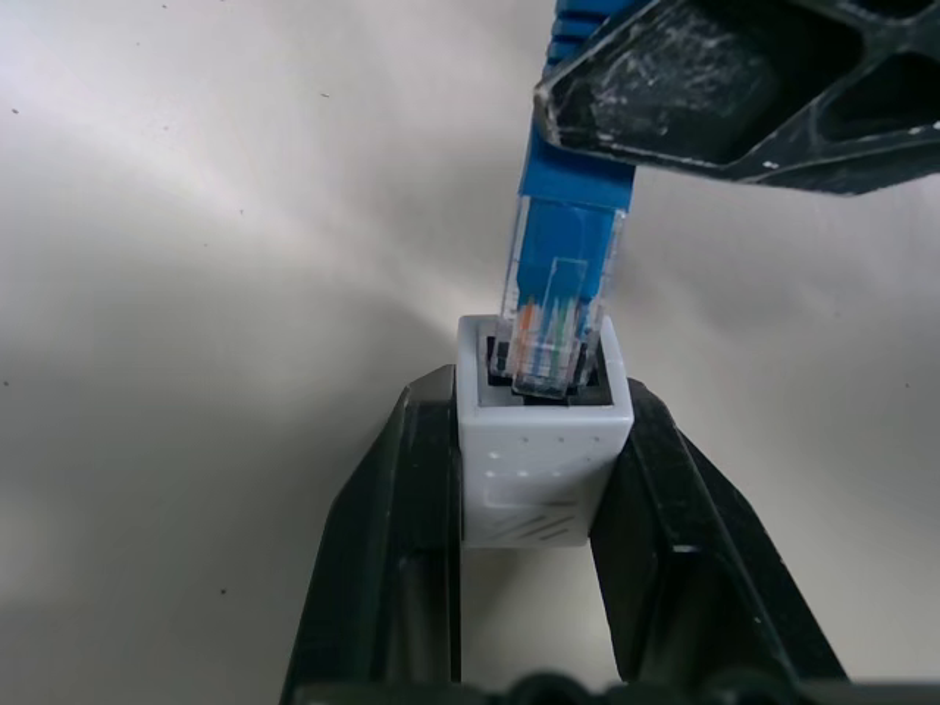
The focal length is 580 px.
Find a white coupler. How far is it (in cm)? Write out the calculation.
Pixel: (539, 439)
Endpoints: (458, 431), (629, 431)
Span in pixels = 629 - 458 = 171 px
Real span ≈ 2.1 cm
Depth = focal length * real span / span in pixels = 580 * 2.1 / 171 = 7.1 cm
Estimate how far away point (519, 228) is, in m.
0.066
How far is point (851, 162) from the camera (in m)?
0.058
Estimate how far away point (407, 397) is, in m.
0.079
